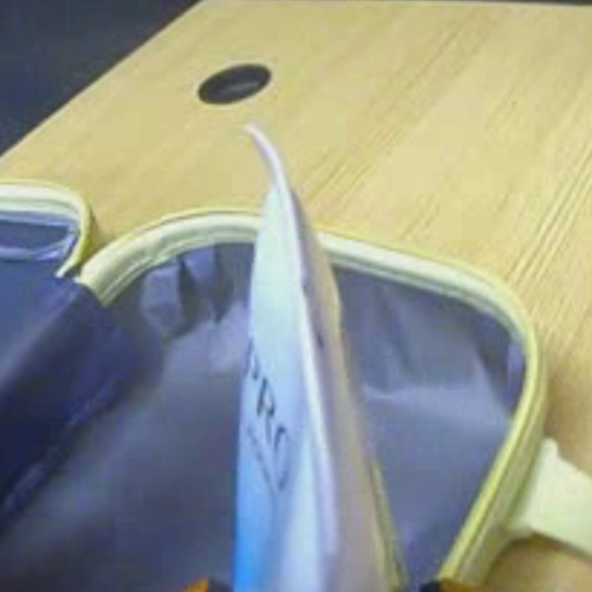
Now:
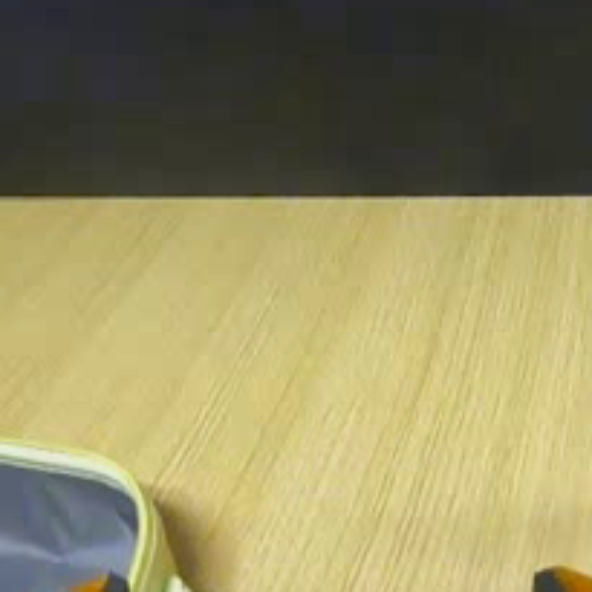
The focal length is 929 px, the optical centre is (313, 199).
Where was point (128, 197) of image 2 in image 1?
[446, 1]
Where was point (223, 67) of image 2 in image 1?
out of view
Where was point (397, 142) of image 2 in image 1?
out of view
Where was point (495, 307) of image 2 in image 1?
out of view
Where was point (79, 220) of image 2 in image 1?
[388, 23]
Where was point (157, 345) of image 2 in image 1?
[488, 150]
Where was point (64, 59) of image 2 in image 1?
out of view
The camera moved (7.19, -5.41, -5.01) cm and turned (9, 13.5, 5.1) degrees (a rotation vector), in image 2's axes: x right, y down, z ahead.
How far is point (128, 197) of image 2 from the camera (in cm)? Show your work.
Match in image 1: (446, 1)
Lens distortion: too large to triangulate
Depth ≈ 69.6 cm
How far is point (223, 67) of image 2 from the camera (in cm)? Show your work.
Match in image 1: out of view, so can't triangulate
Depth ≈ 57.7 cm
